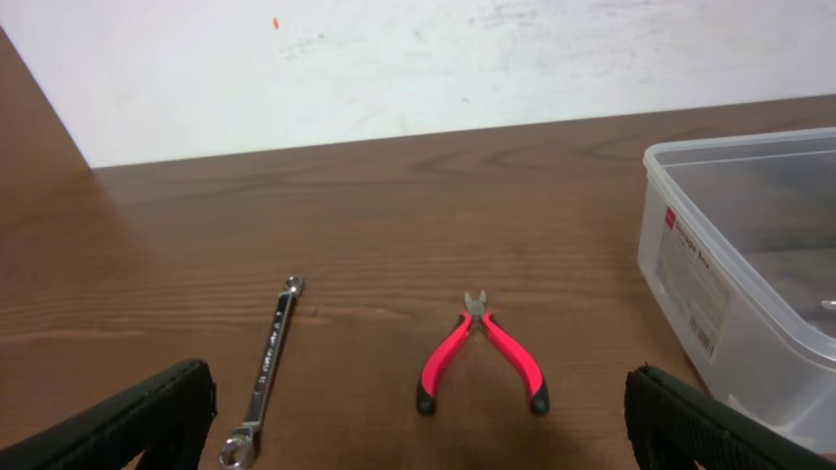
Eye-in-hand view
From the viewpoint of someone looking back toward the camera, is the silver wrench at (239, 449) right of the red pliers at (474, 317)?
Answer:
Yes.
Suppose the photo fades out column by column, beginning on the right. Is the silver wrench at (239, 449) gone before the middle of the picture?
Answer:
No.
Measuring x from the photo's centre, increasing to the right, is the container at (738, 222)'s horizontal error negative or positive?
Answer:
Positive.
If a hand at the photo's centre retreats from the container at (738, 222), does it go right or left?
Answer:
Left.
